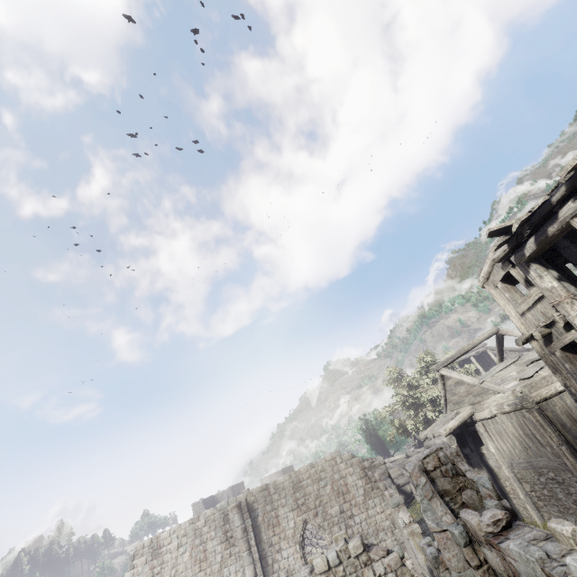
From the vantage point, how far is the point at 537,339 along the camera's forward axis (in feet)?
32.1

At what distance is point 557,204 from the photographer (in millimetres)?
7820

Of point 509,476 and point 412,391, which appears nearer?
point 509,476

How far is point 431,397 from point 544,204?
2285 cm

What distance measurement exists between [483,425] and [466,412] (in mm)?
990

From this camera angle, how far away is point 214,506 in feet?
154

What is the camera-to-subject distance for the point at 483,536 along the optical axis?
218 inches

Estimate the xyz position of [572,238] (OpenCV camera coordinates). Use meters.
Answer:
(9.71, -1.71, 9.85)

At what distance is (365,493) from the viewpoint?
62.6ft

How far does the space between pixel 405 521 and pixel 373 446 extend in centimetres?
3279

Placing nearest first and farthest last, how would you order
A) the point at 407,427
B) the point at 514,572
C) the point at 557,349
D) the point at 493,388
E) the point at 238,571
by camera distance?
the point at 514,572 → the point at 557,349 → the point at 493,388 → the point at 238,571 → the point at 407,427

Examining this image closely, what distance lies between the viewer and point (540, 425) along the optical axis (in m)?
12.2

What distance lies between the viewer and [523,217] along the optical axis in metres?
8.10

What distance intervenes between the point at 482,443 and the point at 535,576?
16384mm

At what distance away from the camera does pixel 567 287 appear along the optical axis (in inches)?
352

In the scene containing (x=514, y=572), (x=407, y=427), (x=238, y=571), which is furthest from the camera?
(x=407, y=427)

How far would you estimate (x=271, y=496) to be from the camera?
19.6 meters

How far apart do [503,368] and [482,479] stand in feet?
36.4

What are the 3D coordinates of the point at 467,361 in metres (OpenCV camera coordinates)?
(23.11, 9.37, 37.25)

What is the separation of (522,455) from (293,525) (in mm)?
14013

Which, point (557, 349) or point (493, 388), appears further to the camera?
point (493, 388)

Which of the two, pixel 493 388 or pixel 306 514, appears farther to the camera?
pixel 306 514

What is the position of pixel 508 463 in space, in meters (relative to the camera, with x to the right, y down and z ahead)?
(11.68, 9.33, 15.34)
